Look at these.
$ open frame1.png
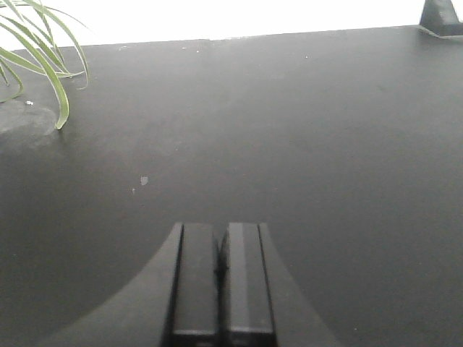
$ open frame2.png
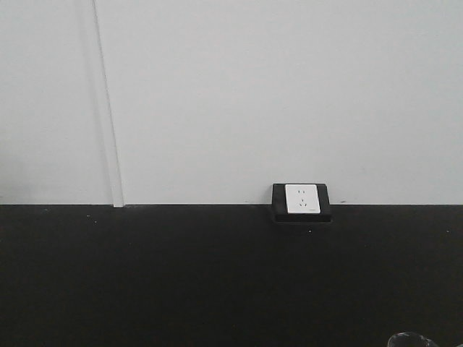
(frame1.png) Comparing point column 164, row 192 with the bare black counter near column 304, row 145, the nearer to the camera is point column 164, row 192.
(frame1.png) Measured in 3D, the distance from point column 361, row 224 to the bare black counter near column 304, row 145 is 0.135 m.
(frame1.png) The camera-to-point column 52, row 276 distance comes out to 0.280 m.
